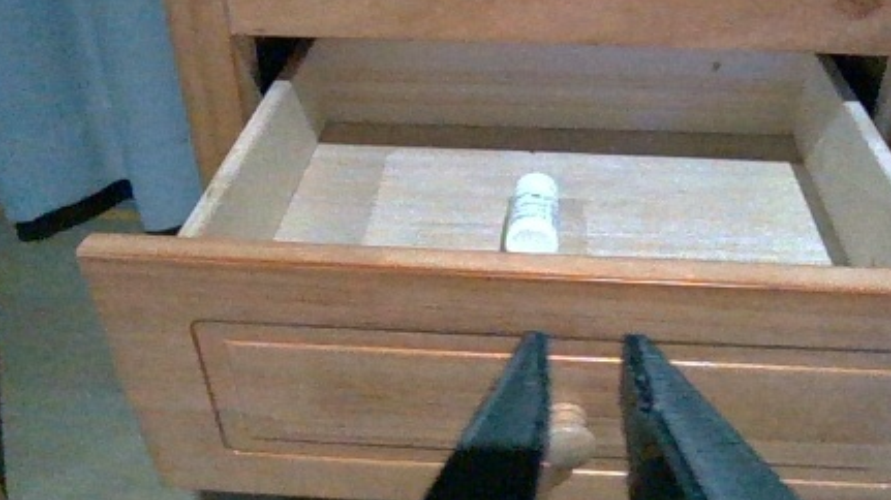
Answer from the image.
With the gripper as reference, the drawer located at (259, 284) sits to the left.
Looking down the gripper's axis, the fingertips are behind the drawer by 0.16 m.
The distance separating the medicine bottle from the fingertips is 0.32 m.
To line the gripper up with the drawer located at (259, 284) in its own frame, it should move 0.09 m left and 0.10 m down.
